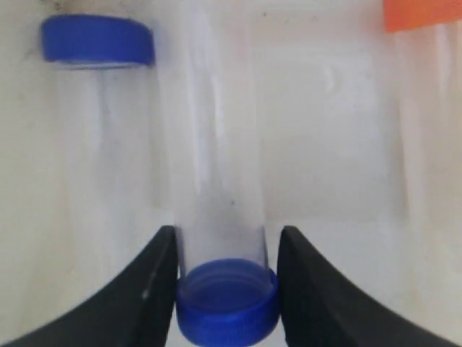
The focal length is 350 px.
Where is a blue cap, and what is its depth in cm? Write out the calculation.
Position in the image: (82, 40)
Edges: (97, 15), (97, 66)
Size in pixels = 66 - 15 = 51 px
Real size ≈ 1.5 cm
Depth = focal length × real size / size in pixels = 350 × 1.5 / 51 = 10.3 cm
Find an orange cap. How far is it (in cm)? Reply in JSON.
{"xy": [405, 14], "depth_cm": 10.9}
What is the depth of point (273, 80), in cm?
13.3
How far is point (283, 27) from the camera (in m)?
0.13
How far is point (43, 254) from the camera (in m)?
0.14
